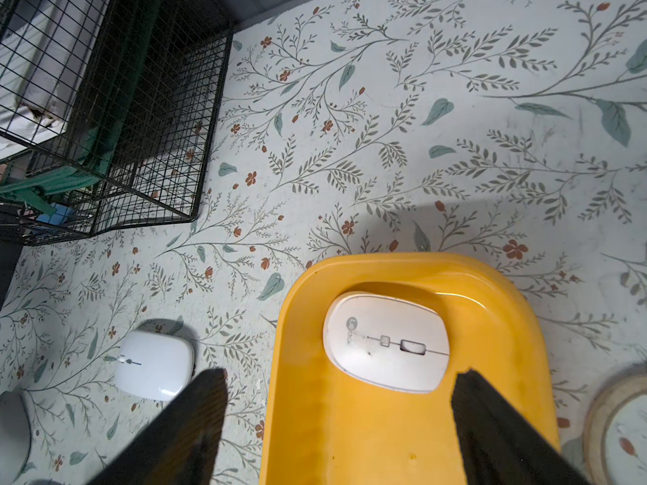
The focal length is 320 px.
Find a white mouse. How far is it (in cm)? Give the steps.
Location: (385, 336)
Endpoints: (323, 326), (448, 357)
Size in the image = √((448 − 323)² + (357 − 326)²) = 129 px
Real size ≈ 9.2 cm
Distance = focal length × real size ÷ size in the image = 320 × 9.2 ÷ 129 = 22.8 cm
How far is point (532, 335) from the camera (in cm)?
16.1
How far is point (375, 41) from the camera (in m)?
0.35
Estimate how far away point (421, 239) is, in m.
0.27
